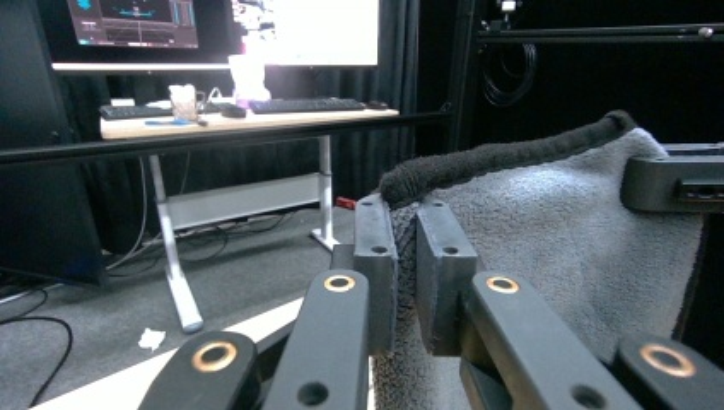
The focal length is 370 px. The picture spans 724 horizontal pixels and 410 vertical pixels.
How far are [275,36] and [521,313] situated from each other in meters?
1.678

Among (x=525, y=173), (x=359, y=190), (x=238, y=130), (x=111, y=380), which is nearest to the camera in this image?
(x=525, y=173)

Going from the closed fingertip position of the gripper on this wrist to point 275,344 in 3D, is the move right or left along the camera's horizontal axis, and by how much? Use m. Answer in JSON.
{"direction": "left", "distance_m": 0.025}

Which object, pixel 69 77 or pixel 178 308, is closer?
pixel 178 308

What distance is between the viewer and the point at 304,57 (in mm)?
1627

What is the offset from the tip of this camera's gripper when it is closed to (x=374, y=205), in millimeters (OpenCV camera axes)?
(-6, -7, -11)

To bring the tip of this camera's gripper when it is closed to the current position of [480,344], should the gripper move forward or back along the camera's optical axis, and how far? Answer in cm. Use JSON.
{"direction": "back", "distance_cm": 4.4}

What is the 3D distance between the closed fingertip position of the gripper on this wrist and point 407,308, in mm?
24

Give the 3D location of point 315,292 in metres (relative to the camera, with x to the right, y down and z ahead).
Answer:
(-0.009, 0.016, 0.067)

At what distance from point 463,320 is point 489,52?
5.022 feet

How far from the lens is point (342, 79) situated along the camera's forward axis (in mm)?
2085

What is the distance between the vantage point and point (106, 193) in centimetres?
163.2

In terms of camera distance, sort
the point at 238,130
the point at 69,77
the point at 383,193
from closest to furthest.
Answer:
the point at 383,193, the point at 238,130, the point at 69,77

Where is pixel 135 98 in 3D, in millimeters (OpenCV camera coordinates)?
(-906, -429, 1470)

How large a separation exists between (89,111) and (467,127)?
1.578 metres

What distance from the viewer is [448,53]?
1.414 meters

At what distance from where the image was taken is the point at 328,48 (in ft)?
5.493

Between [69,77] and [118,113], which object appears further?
[69,77]

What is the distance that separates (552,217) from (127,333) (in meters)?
1.532

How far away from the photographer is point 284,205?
5.880 feet

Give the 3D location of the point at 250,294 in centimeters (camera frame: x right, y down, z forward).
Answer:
(-46.1, 36.6, 151.9)

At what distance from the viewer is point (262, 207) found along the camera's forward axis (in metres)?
1.730

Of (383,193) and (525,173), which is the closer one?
(383,193)

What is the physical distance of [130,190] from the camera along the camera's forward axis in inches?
65.95

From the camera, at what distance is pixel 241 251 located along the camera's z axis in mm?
1830

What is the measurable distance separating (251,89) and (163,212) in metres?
0.594

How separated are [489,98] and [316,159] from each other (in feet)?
3.491
